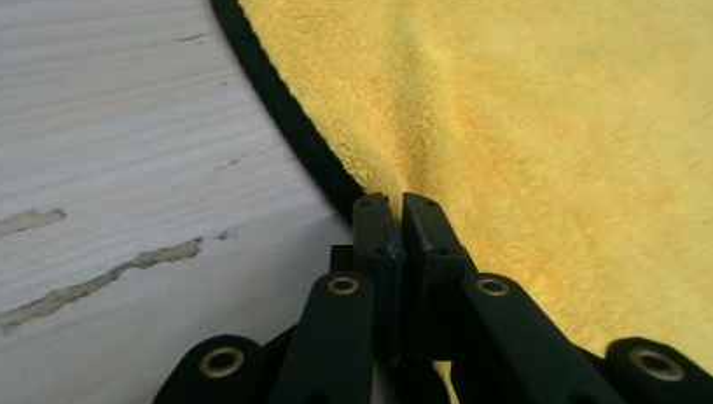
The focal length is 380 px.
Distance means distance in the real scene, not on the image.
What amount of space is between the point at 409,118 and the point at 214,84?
0.072 meters

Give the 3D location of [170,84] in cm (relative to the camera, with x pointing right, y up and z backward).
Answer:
(-6.5, 4.1, -13.1)

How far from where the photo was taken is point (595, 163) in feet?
0.485

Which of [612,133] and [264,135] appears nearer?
[264,135]

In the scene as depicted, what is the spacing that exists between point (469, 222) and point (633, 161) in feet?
0.272

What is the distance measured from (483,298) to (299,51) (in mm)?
121

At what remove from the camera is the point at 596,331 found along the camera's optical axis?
0.377 feet

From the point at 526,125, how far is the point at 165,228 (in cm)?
13.6

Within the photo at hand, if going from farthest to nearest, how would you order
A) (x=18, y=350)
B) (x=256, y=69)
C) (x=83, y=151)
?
(x=256, y=69) > (x=83, y=151) > (x=18, y=350)

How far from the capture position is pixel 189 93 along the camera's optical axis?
0.131 meters

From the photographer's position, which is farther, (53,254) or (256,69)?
(256,69)

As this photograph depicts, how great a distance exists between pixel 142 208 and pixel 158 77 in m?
0.051

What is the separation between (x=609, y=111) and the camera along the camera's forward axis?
16.5 centimetres

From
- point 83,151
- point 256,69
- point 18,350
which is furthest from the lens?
point 256,69

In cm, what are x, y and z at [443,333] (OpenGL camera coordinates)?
(1.8, -2.7, -7.8)

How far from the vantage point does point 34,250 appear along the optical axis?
0.326 ft

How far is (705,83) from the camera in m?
0.187

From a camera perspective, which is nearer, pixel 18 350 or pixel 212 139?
pixel 18 350

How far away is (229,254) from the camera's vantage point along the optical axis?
0.352ft

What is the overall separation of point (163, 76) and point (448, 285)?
12.0 cm

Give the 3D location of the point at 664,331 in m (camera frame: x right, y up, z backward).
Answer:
(0.098, -0.041, -0.119)

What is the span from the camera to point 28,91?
0.396 ft

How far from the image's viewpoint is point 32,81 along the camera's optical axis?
123 mm
